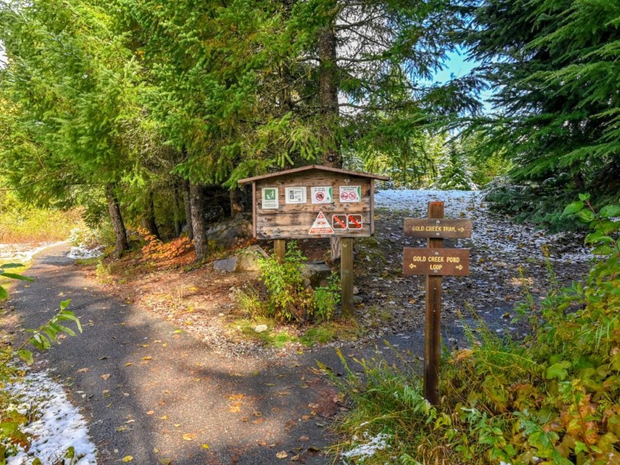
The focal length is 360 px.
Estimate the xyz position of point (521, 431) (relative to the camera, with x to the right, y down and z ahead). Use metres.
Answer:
(1.65, 1.56, 2.91)

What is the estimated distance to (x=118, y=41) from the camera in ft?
25.7

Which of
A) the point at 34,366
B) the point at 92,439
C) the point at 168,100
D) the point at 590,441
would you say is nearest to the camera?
the point at 590,441

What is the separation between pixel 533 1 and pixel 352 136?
3771 millimetres

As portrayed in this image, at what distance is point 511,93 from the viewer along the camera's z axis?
7.62 m

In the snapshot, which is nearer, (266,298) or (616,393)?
(616,393)

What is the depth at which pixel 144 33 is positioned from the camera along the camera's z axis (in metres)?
7.95

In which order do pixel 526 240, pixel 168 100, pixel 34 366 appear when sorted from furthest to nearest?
pixel 526 240
pixel 168 100
pixel 34 366

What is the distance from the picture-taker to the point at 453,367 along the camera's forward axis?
3734mm

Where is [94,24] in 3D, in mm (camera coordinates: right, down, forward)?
(-4871, -4689, 8081)

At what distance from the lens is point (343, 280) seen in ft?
21.0

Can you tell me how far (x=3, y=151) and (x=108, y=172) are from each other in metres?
3.35

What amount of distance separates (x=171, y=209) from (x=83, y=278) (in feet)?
13.9

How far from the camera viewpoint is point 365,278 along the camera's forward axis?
802cm

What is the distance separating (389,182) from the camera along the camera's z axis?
2183 centimetres

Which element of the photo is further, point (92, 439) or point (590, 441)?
point (92, 439)

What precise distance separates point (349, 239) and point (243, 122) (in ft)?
11.5

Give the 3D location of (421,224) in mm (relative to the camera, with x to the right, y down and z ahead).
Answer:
(1082, -73, 3574)

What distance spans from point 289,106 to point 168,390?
6116mm

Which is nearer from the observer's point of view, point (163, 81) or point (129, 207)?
point (163, 81)

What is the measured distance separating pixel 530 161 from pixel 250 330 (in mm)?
7065

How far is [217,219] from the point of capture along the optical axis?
1342 centimetres

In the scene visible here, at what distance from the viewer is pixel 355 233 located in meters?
6.37
